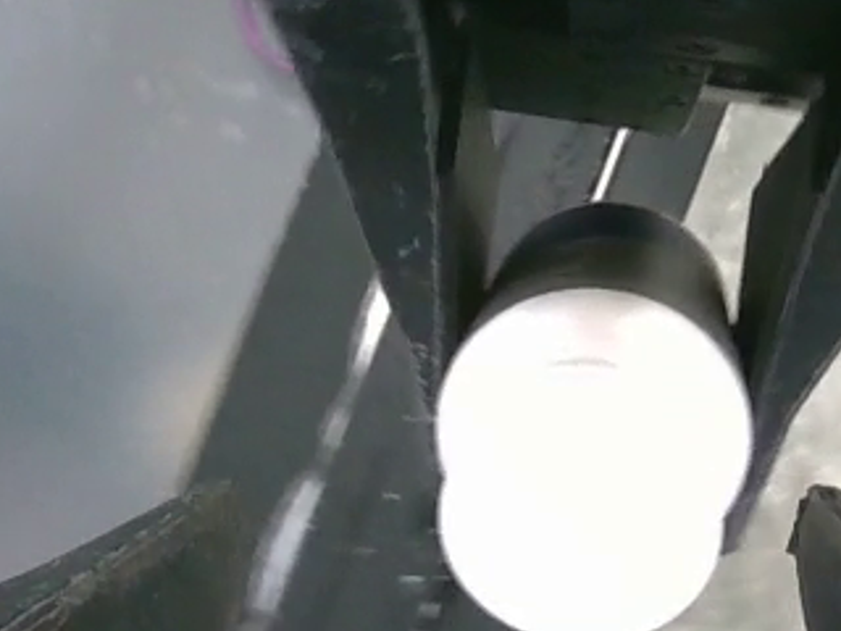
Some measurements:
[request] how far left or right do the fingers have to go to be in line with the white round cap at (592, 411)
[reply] Right: 0.010 metres.
